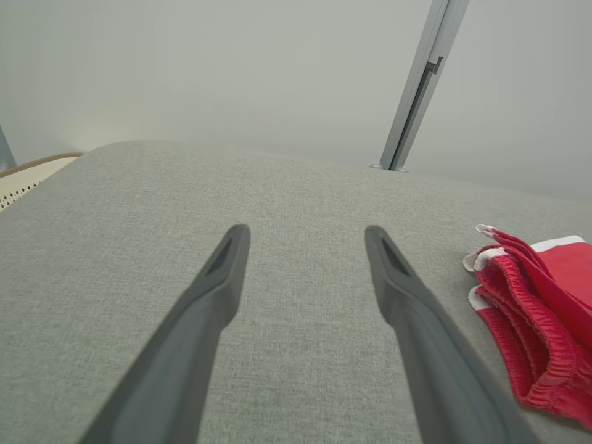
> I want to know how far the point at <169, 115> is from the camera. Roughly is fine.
75 centimetres.
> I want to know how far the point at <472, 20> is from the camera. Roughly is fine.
56 centimetres.
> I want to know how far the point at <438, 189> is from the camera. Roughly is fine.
42 centimetres.
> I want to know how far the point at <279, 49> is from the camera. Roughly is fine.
63 centimetres.
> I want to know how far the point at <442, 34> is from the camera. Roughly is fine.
59 centimetres.
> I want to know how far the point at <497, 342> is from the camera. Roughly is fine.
22 centimetres.
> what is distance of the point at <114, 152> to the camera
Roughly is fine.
43 centimetres.
